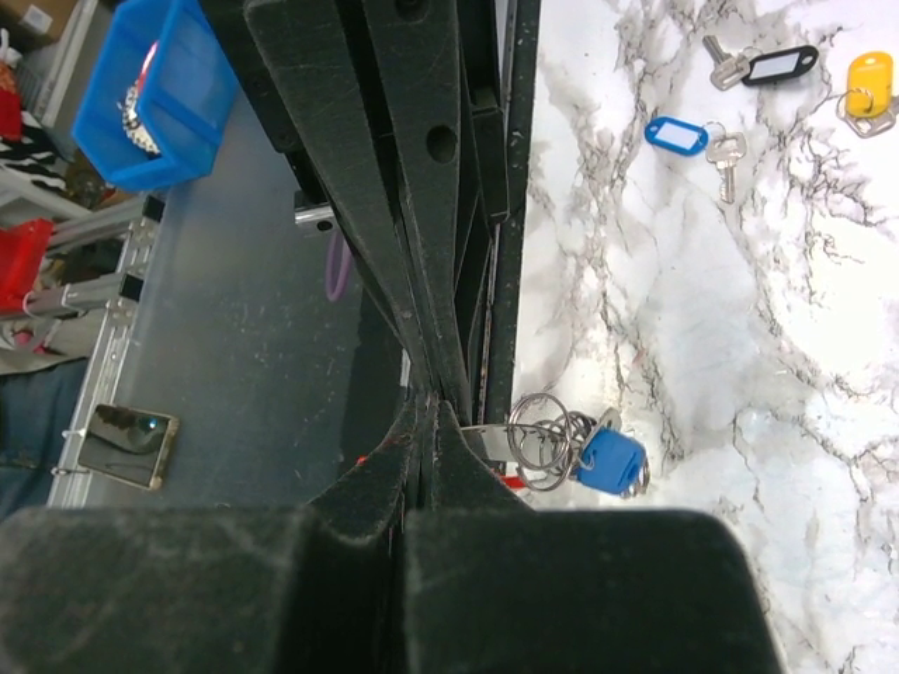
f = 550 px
- How far is the yellow-tag key at x=868, y=87 from where the fingertips are?
- roughly 0.367 m
- Ignoring left-right and up-down, how far ahead of the fingers along the tool axis is the blue-tag key at x=672, y=134?
- roughly 0.289 m
- Do I correct left or right to get aligned with the black-tag key at x=784, y=63?
- right
- Looking at the image, is the blue-tag key at x=672, y=134 situated on the gripper's left or right?
- right
- How far must I push the gripper forward so the fingertips line up with the black-tag key at x=784, y=63?
- roughly 0.294 m
